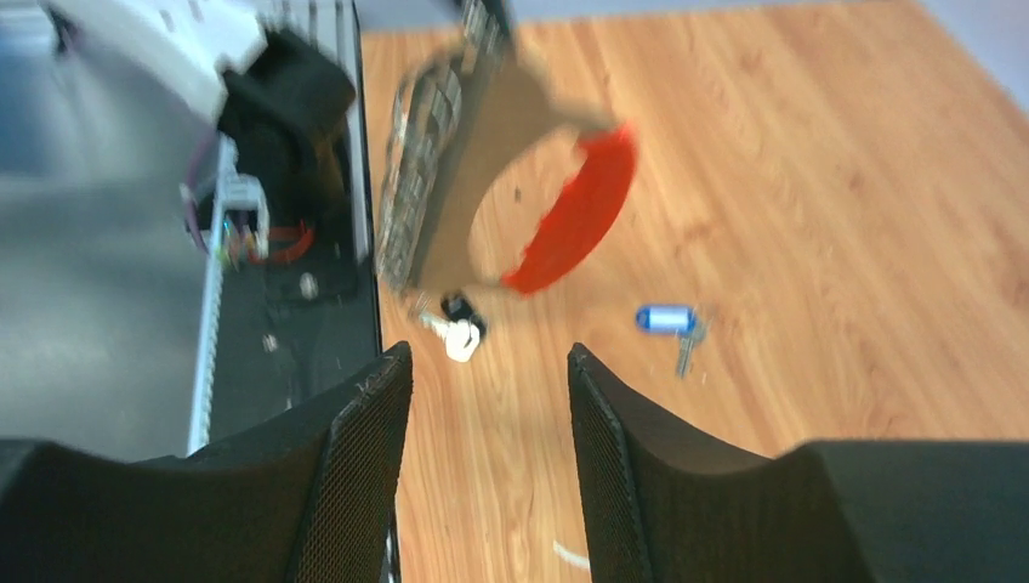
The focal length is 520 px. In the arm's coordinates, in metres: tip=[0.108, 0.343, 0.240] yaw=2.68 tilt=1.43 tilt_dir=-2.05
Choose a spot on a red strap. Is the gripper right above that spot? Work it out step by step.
Red strap: pixel (576, 224)
Going straight down, the gripper lands at: (476, 504)
Gap right in the image ≈ 0.035 m
Gap up in the image ≈ 0.072 m
Image right, in the arm's axes = (cos(yaw), sin(yaw)) = (cos(2.68), sin(2.68)) = (-0.895, 0.445)
Image up, in the arm's axes = (-sin(yaw), cos(yaw)) = (-0.445, -0.895)
Move = gap right · image right + gap up · image up = 0.035 · (-0.895, 0.445) + 0.072 · (-0.445, -0.895) = (-0.063, -0.049) m
Goal = tip + move = (0.108, 0.343) + (-0.063, -0.049) = (0.045, 0.294) m
Length of the move = √((-0.063)² + (-0.049)²) = 0.080 m
Lined up (within 0.02 m)? 0.080 ≥ 0.02, so no
